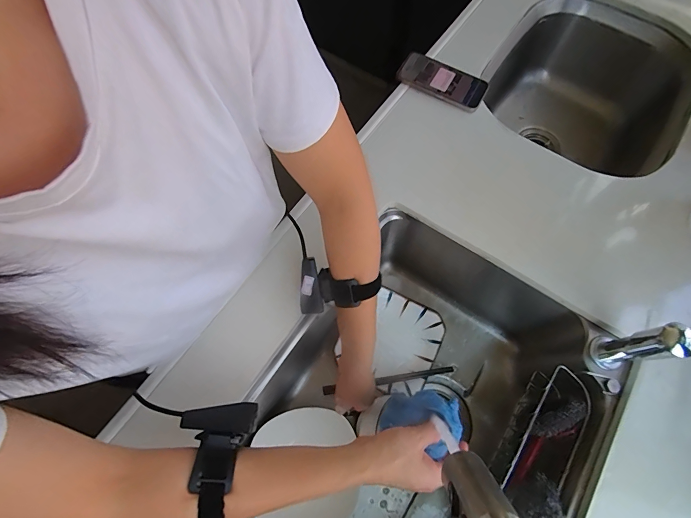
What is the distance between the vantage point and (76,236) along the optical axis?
0.605 ft

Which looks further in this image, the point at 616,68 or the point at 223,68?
the point at 616,68

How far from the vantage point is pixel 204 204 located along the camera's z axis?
25.3 centimetres

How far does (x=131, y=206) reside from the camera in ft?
0.675

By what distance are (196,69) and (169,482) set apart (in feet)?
1.040

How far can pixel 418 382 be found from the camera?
0.648m

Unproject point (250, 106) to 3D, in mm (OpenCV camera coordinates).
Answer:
(-66, -107, 248)

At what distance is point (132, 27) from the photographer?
0.169 meters

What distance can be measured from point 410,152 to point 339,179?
402 mm

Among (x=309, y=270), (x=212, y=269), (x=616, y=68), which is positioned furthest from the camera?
(x=616, y=68)

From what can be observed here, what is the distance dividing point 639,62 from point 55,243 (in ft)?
3.632

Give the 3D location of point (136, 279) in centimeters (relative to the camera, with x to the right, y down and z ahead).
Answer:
(-14.1, 1.4, 23.9)

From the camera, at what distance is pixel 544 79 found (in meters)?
0.914

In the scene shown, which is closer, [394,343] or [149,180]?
[149,180]

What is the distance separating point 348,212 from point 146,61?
222 millimetres

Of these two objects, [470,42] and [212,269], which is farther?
[470,42]

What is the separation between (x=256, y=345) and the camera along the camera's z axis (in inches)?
18.78

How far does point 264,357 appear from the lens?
1.544 ft

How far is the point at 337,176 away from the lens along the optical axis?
1.150 ft

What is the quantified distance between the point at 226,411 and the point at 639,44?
3.574 ft

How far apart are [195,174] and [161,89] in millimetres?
54

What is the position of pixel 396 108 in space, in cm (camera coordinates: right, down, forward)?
(9.9, -28.9, 67.9)

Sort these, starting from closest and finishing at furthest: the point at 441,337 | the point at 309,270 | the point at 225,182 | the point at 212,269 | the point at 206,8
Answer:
1. the point at 206,8
2. the point at 225,182
3. the point at 212,269
4. the point at 309,270
5. the point at 441,337
